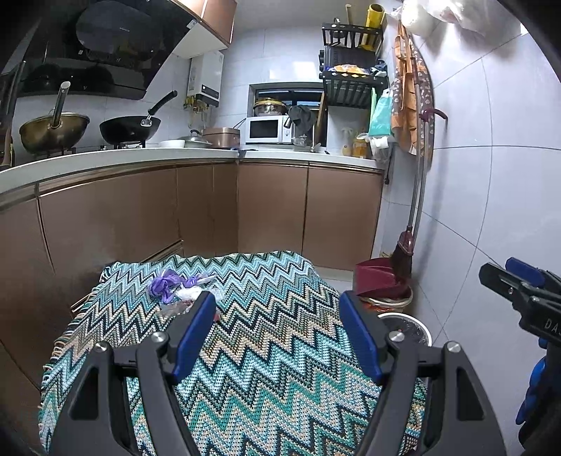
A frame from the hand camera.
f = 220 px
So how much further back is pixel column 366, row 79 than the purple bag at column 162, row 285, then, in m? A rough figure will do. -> 0.51 meters
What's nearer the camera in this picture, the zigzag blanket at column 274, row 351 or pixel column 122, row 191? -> The zigzag blanket at column 274, row 351
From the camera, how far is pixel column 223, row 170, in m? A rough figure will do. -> 1.13 meters
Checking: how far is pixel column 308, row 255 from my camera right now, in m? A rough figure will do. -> 1.39 meters
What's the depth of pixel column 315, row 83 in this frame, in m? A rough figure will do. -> 1.50 meters
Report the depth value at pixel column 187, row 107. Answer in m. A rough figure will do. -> 1.41 meters
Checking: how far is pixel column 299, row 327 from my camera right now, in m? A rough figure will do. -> 0.37 meters
